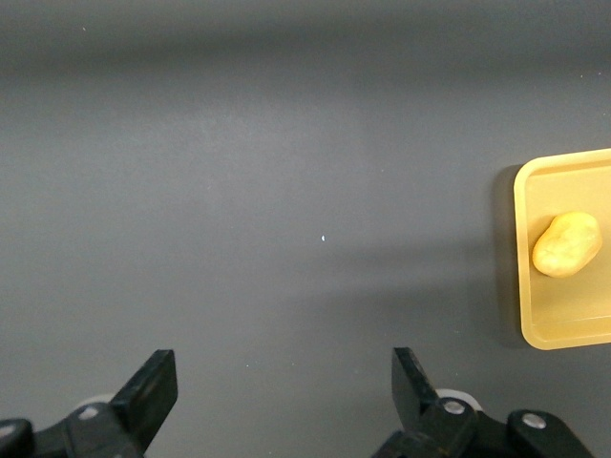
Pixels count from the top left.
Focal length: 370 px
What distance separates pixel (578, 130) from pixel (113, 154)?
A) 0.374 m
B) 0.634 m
B) 0.634 m
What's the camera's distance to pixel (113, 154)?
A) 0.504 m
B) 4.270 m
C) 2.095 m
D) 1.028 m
A) 0.504 m
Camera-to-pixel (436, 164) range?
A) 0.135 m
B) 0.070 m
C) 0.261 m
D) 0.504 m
D) 0.504 m
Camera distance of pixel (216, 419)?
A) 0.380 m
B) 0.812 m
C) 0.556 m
C) 0.556 m
